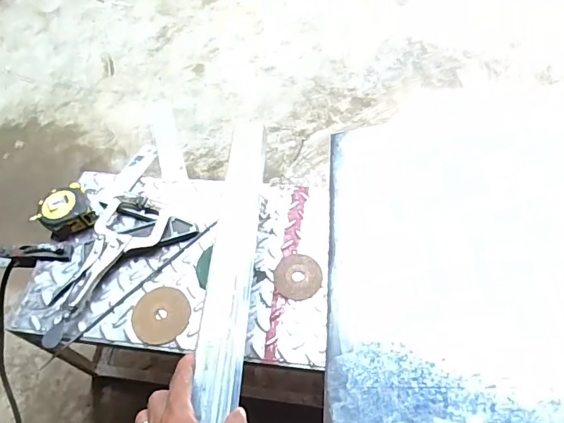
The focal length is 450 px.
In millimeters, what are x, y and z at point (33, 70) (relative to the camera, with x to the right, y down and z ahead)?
(-845, -478, 1514)

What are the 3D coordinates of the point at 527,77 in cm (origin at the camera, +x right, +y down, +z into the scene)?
(70.2, -38.2, 127.3)

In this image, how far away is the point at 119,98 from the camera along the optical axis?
1315mm

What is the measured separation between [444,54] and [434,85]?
0.440ft

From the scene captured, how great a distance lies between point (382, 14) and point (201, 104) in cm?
68.9

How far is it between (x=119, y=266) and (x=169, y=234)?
91 millimetres

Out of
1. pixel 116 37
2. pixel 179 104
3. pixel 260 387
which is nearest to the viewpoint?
pixel 260 387

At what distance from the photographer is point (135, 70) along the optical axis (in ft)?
4.620

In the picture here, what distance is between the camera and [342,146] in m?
0.801

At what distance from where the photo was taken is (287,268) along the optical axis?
0.675 m

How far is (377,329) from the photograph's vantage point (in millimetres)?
599

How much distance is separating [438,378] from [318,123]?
84.2cm

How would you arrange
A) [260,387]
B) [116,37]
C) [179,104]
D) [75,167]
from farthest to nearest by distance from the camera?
[116,37] > [179,104] > [75,167] > [260,387]

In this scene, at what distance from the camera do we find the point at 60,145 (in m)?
1.284

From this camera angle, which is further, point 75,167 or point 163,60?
point 163,60

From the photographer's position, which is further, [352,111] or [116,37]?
[116,37]

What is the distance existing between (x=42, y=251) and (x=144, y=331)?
0.235 metres

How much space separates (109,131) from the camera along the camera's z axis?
129.0 centimetres

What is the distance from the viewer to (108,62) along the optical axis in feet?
4.595

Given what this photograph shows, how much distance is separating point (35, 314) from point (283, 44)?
1.099 m

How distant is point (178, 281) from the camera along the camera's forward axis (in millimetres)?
681

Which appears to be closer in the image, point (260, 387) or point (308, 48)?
point (260, 387)

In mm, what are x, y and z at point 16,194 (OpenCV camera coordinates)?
(-714, -45, 1198)
